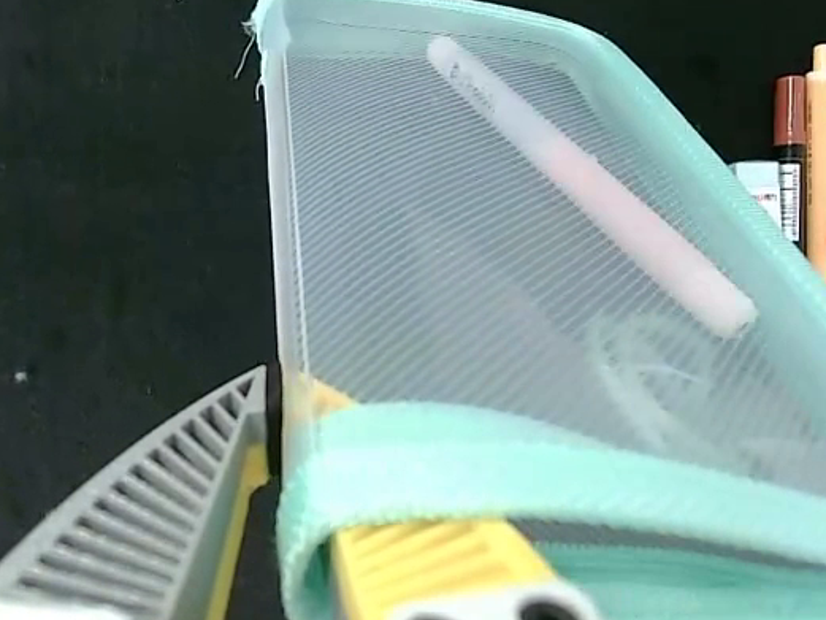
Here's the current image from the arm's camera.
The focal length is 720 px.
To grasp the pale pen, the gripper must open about 14 mm.
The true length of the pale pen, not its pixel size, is 123 mm.
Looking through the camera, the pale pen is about 204 mm away.
